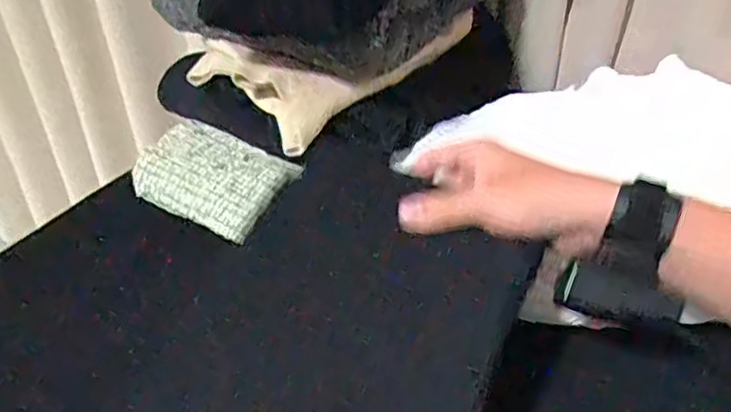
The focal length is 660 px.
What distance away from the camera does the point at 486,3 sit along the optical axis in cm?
72.1

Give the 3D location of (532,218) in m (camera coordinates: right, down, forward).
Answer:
(0.106, 0.008, 0.419)

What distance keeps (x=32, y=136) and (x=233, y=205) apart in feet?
2.563

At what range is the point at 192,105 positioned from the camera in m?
0.679

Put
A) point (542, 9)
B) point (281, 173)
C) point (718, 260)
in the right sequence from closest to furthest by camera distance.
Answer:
point (718, 260)
point (281, 173)
point (542, 9)

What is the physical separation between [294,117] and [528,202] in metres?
0.241

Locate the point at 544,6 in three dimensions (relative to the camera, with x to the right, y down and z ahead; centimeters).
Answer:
(18.9, -21.1, 69.8)

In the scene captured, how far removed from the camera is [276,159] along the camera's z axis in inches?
24.89

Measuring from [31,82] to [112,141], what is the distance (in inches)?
6.84

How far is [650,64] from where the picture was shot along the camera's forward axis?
2.584 ft

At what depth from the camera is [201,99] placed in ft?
2.202

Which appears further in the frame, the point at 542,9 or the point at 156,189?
the point at 542,9

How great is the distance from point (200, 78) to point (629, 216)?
16.62 inches

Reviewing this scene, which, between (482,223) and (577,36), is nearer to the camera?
(482,223)

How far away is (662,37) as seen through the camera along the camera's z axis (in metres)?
0.729

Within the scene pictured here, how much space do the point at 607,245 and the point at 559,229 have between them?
31mm

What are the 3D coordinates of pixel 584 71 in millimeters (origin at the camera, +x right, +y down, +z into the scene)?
(272, -167, 822)

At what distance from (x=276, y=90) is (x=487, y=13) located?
0.286 metres

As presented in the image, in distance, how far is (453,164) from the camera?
46.1cm

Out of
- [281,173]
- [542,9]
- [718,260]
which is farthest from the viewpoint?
[542,9]

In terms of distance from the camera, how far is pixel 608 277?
421 millimetres

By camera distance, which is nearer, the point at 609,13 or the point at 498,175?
the point at 498,175

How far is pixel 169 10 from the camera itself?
649 mm
